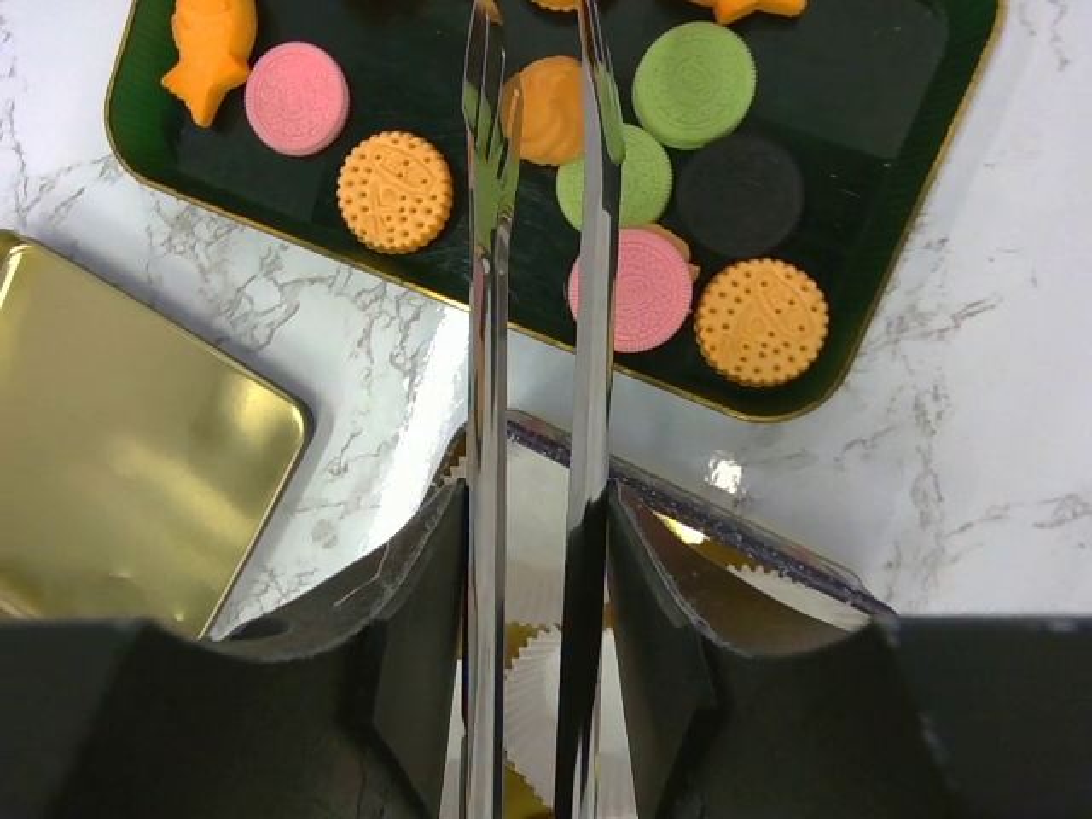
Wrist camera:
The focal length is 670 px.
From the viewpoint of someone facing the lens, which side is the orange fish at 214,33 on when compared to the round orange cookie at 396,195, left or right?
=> right
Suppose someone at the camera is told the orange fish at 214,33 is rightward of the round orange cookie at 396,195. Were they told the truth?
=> no
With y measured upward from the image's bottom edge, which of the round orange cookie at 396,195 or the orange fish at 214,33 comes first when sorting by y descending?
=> the orange fish
